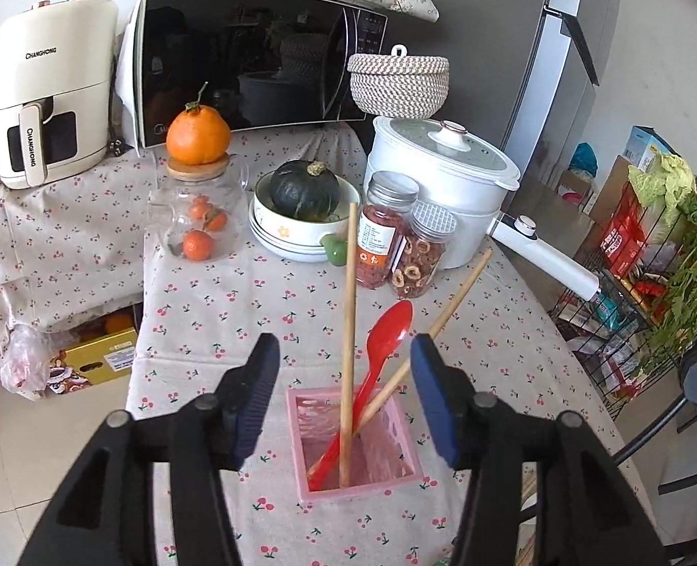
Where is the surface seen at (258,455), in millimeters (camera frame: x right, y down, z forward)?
(-79, 157, 241)

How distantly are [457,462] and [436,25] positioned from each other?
820 millimetres

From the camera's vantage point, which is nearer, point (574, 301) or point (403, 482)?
point (403, 482)

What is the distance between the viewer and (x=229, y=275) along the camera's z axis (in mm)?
382

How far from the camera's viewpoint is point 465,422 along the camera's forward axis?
7.3 centimetres

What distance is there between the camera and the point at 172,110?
0.344 metres

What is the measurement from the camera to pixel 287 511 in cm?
20.9

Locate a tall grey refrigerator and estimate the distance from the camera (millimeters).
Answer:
(500, 46), 456 millimeters

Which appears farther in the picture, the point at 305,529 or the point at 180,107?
the point at 180,107

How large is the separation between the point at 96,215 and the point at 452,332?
1.903 feet

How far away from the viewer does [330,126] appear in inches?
24.38

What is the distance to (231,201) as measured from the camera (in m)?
0.401

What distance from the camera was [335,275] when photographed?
426 mm

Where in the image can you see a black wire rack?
(626, 319)

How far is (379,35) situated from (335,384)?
1.998 ft

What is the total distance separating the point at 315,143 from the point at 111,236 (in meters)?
0.448

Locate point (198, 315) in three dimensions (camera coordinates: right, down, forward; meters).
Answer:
(-0.171, 0.039, 0.328)

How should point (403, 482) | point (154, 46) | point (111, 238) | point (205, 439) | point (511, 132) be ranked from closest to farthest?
point (205, 439)
point (403, 482)
point (154, 46)
point (111, 238)
point (511, 132)

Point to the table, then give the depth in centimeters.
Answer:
[236, 298], 35.8 centimeters

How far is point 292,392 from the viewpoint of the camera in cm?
19.6
